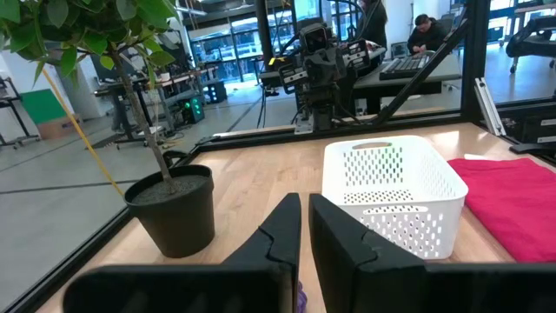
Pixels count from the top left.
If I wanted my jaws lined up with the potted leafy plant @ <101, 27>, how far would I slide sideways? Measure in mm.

Left by 179 mm.

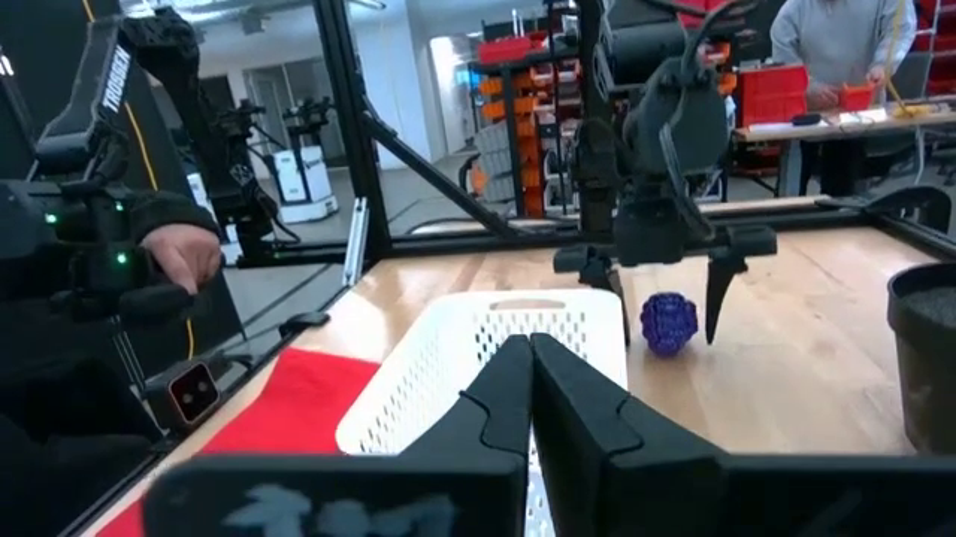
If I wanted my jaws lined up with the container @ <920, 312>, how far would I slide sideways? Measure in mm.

Right by 228 mm.

